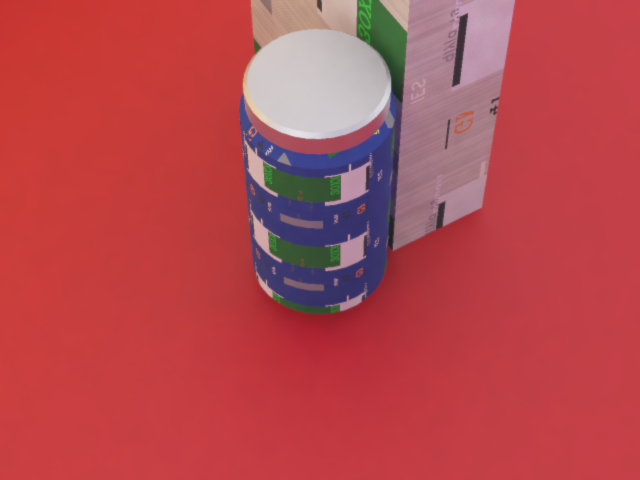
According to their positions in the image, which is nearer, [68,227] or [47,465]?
[47,465]

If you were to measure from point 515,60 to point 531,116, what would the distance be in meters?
0.048

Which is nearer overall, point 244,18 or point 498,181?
point 498,181

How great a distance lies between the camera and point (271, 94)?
0.582 metres

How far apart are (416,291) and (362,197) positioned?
0.351ft

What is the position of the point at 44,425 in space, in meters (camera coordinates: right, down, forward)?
(-0.144, 0.097, 0.652)

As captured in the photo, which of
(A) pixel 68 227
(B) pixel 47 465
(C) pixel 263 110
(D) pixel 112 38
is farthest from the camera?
(D) pixel 112 38

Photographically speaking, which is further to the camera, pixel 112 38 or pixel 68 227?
pixel 112 38

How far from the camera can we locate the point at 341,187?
595mm

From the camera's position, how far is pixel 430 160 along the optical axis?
664 mm

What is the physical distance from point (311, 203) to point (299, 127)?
48 mm

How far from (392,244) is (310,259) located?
0.083 meters

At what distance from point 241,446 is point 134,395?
65 millimetres

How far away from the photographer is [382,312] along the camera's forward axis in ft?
2.267

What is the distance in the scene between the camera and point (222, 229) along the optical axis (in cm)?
72.5

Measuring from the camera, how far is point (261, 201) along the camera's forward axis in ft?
2.041

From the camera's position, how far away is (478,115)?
65.6 cm

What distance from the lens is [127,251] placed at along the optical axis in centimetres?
71.7

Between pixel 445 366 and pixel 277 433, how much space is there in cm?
9.8

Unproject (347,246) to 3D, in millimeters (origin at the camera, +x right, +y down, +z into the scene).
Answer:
(14, 3, 637)

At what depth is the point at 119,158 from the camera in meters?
0.757

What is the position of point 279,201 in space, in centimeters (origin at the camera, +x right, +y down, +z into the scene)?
(-2.0, -1.9, 61.0)

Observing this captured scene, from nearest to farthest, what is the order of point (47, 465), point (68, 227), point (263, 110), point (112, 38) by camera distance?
point (263, 110)
point (47, 465)
point (68, 227)
point (112, 38)
